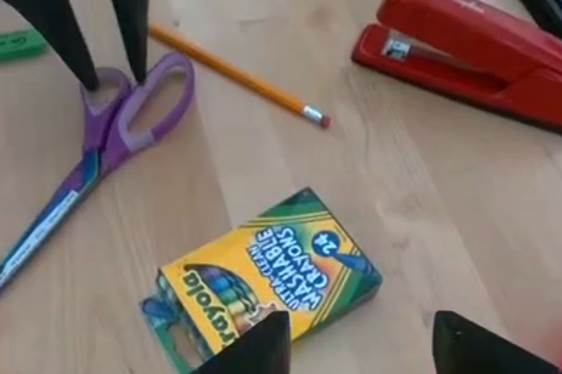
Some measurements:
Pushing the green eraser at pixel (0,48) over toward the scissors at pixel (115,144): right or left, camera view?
Right

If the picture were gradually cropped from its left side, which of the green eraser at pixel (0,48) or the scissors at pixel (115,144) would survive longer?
The scissors

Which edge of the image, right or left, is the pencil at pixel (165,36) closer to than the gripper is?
Left

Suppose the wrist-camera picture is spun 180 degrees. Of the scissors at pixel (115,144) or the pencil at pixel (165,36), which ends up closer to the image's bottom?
The pencil

